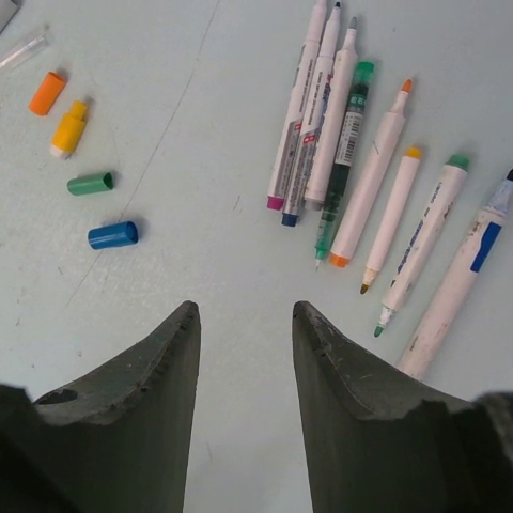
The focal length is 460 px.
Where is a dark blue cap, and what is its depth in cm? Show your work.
Location: (114, 235)
Edges: (89, 241), (136, 231)
Span in the image = √((136 − 89)² + (241 − 231)²) = 48 px
Actual span ≈ 3.4 cm
Depth = focal length × actual span ÷ span in the image = 460 × 3.4 ÷ 48 = 32.6 cm
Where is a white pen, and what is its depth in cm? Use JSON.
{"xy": [454, 288], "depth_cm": 25.2}
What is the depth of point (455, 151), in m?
0.257
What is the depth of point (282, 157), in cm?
27.6
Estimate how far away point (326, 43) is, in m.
0.265
